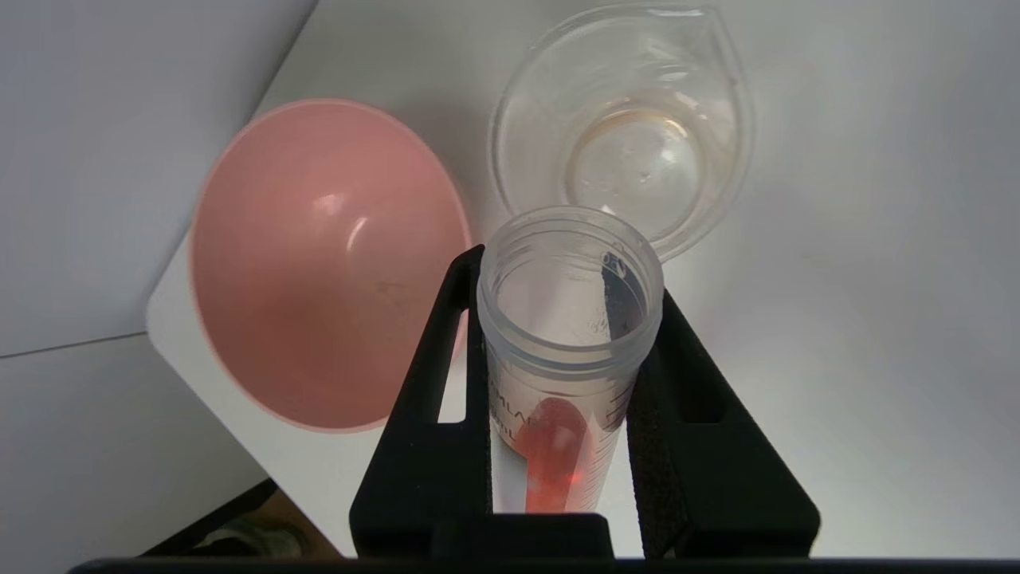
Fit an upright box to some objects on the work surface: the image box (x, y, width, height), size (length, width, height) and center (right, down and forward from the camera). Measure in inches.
pink bowl: [191, 100, 279, 331], [5.7, 4.3, 2.8], [-3.6, -0.6, 10.7] in

